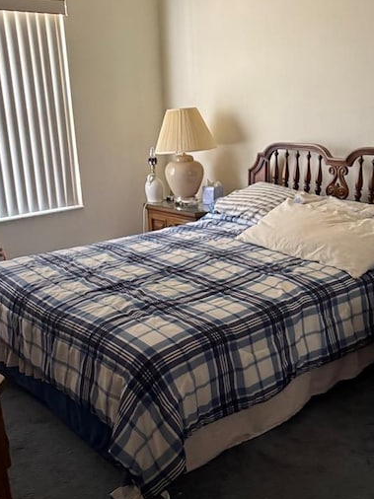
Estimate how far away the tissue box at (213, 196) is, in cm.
423.4
